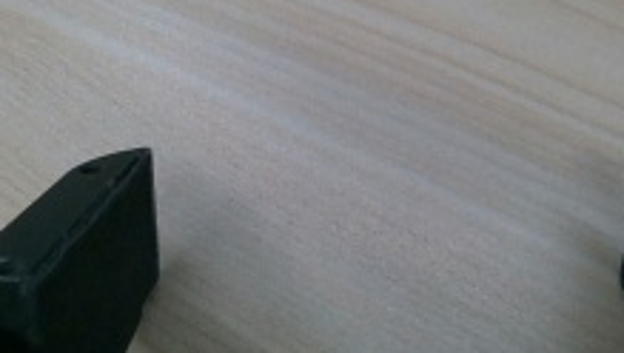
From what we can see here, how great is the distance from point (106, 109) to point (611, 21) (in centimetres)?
10.4

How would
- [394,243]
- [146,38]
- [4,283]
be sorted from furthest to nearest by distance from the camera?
[146,38] → [394,243] → [4,283]

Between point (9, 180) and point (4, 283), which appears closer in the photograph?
point (4, 283)

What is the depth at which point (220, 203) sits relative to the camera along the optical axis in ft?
0.36

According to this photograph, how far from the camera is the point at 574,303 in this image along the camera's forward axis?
0.333 ft

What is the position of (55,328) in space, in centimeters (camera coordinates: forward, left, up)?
(6.4, 2.6, -1.5)

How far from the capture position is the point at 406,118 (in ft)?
0.39

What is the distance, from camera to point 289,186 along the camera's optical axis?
11.2 cm

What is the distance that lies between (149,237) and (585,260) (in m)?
0.07

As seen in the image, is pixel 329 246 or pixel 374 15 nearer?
pixel 329 246

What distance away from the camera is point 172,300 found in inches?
4.08

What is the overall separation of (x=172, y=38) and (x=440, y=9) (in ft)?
0.18

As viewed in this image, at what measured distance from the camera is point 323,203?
0.362 feet

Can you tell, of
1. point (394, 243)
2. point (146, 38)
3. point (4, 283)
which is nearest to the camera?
point (4, 283)

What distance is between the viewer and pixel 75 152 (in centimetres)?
11.6

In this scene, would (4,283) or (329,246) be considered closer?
(4,283)

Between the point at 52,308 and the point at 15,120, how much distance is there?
0.07 metres

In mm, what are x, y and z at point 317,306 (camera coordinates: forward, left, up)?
(102, -1, -21)

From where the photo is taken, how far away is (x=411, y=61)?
0.403 feet

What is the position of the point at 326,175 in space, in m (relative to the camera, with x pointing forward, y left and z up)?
(0.113, -0.003, 0.000)

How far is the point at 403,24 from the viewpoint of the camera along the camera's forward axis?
127 millimetres

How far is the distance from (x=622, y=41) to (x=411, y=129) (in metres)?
0.05

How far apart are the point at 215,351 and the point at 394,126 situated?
5.1cm
